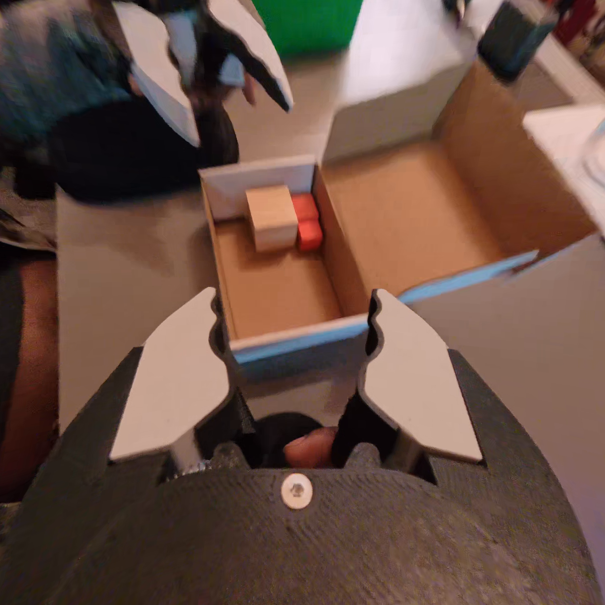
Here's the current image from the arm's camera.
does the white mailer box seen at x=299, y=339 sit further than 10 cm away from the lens Yes
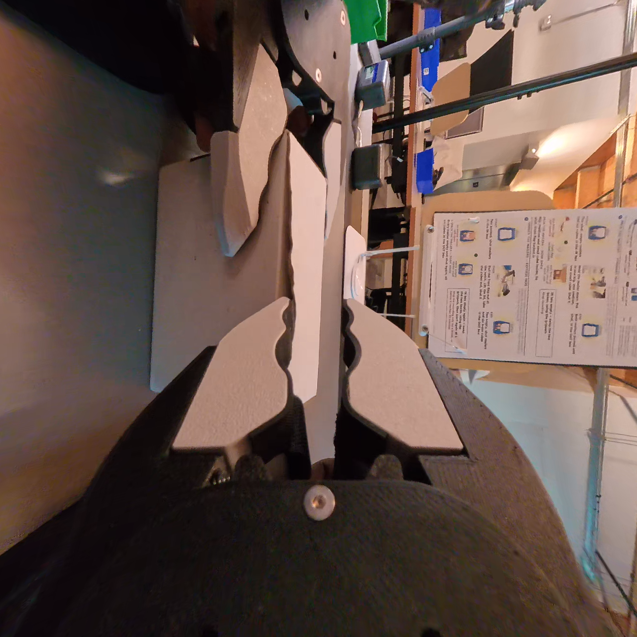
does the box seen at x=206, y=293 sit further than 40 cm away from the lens No
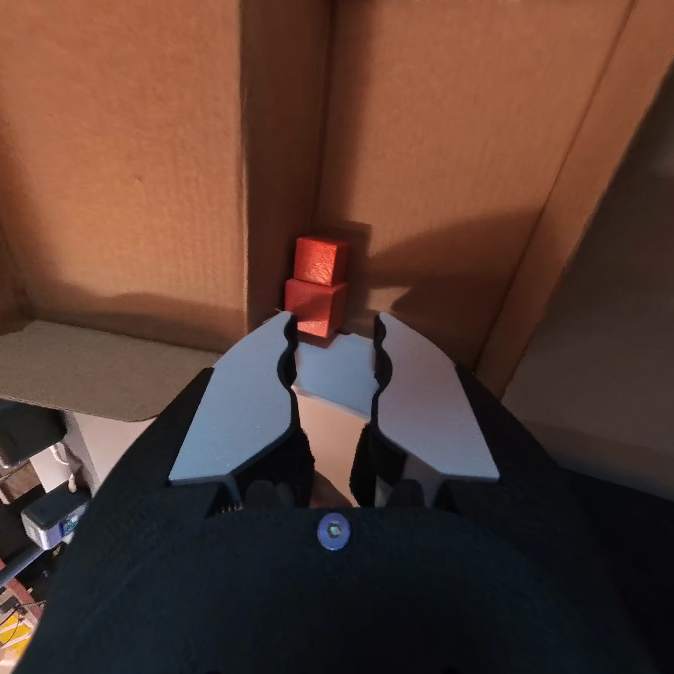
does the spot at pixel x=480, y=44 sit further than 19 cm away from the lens No
